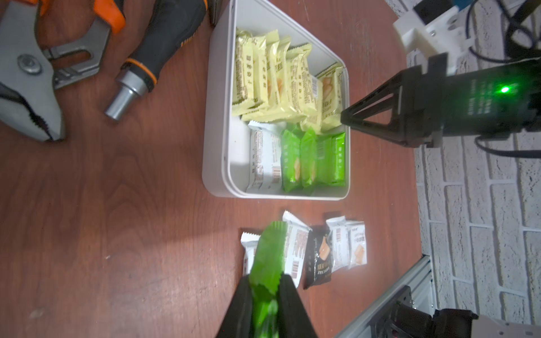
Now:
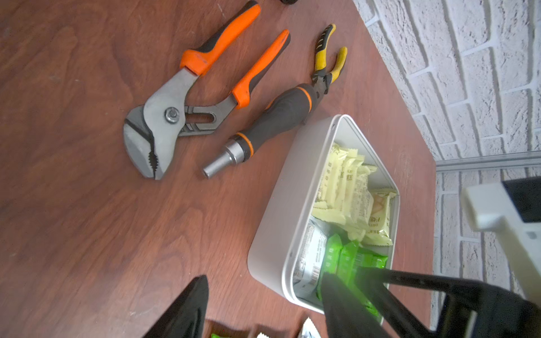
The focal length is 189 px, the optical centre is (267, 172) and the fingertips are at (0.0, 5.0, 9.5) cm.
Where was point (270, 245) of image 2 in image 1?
[212, 160]
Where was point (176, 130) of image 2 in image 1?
[47, 80]
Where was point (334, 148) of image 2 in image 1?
[247, 36]
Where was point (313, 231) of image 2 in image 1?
[262, 136]
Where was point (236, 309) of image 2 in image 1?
[211, 225]
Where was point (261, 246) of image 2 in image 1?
[208, 165]
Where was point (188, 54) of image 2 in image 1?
out of view
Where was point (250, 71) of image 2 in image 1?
out of view
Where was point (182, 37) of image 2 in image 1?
out of view
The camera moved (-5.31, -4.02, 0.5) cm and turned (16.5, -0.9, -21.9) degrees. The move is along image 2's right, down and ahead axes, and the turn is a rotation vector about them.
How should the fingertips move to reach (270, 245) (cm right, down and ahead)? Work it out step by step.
Same point in image 1: (212, 160)
Lens distortion: small
Without the rotation = (212, 160) rotated by (-16.5, 0.9, 21.9) degrees = (213, 194)
Shift in x = 213 - 270 = -57 px
Pixels from centre = 213 - 267 = -54 px
Depth = (focal length * move right - pixels from centre * move ahead) / shift = (189 * (-5.31) - (-54) * 0.5) / (-57) = (-1003.59 - (-27)) / (-57) = -976.59 / (-57) = 17.1 cm
Right of the camera ~ 0.3 cm
Down from the camera ~ 6.2 cm
From the fingertips = (right, down, depth) - fingertips = (0.3, 6.2, 17.1) - (0.0, 5.0, 9.5) = (0.3, 1.2, 7.6) cm
Between the fingers? no
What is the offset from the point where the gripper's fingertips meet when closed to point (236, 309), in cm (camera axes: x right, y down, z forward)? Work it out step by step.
Same point in image 1: (211, 225)
Lens distortion: small
Without the rotation = (211, 225) rotated by (-16.5, 0.9, 21.9) degrees = (180, 260)
Shift in x = 180 - 236 = -56 px
Pixels from centre = 180 - 267 = -87 px
Depth = (focal length * move right - pixels from centre * move ahead) / shift = (189 * (-5.31) - (-87) * 0.5) / (-56) = (-1003.59 - (-43.5)) / (-56) = -960.09 / (-56) = 17.1 cm
Right of the camera ~ -2.8 cm
Down from the camera ~ 11.7 cm
From the fingertips = (right, down, depth) - fingertips = (-2.8, 11.7, 17.1) - (0.0, 5.0, 9.5) = (-2.8, 6.7, 7.6) cm
Between the fingers? no
